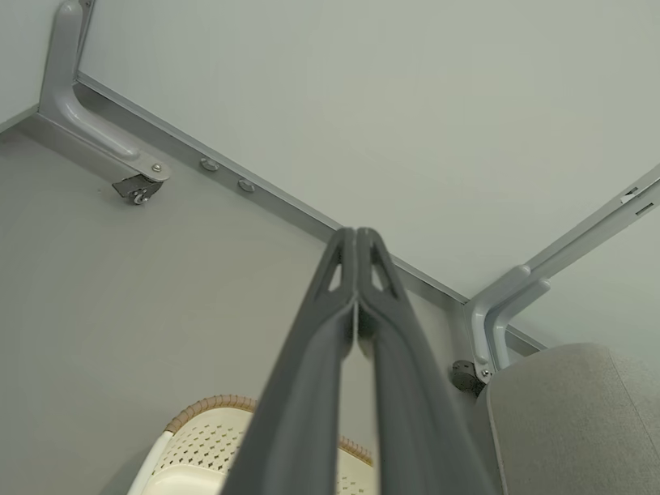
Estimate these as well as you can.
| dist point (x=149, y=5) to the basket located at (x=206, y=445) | 60.0 cm |
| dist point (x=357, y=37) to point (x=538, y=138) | 34.4 cm |
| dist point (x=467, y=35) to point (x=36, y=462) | 73.2 cm |
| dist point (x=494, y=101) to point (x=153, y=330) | 60.7 cm |
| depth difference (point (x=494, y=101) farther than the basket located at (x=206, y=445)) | 16.3 cm |
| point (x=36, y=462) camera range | 40.7 cm |
